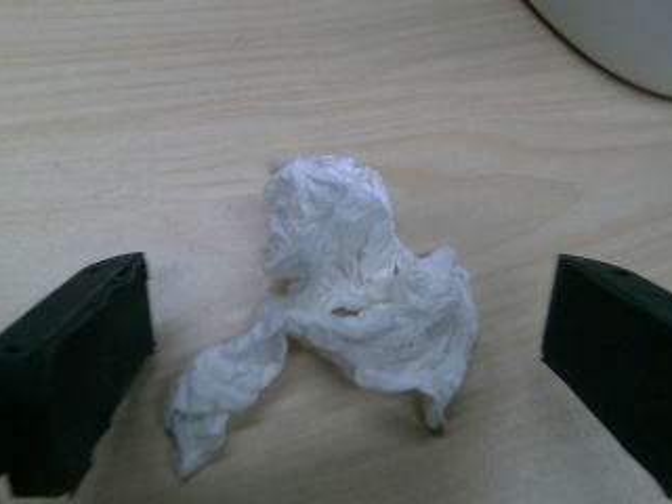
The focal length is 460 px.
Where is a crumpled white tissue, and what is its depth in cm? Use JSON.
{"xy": [355, 305], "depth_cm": 10.7}
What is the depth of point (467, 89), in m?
0.153
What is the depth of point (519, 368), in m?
0.110
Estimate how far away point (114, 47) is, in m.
0.144
